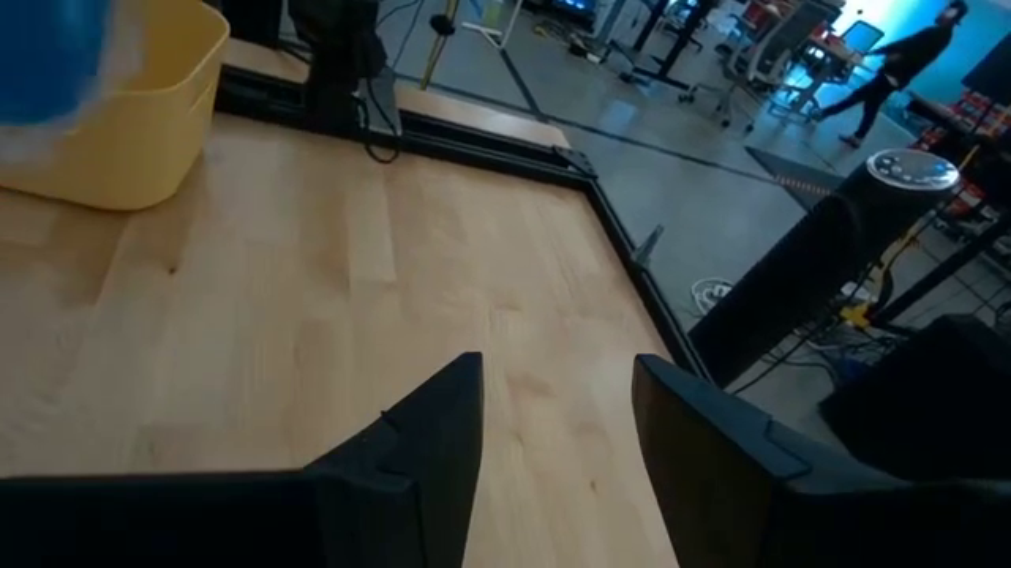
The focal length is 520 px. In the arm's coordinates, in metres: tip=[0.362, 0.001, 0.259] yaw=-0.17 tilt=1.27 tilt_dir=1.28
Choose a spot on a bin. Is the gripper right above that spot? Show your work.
Bin: at (128, 111)
Spot straight below the gripper: below the image
Error right in the image ~ -0.232 m
Error up in the image ~ 0.264 m
Image right, in the arm's axes = (cos(yaw), sin(yaw)) = (cos(-0.17), sin(-0.17)) = (0.986, -0.169)
Image up, in the arm's axes = (-sin(yaw), cos(yaw)) = (0.169, 0.986)
Move = error right * image right + error up * image up = -0.232 * (0.986, -0.169) + 0.264 * (0.169, 0.986) = (-0.184, 0.300) m
Target = tip + move = (0.362, 0.001) + (-0.184, 0.300) = (0.178, 0.301) m
Length of the move = sqrt((-0.184)**2 + 0.300**2) = 0.352 m
Lined up (within 0.02 m)? 0.352 >= 0.02, so no
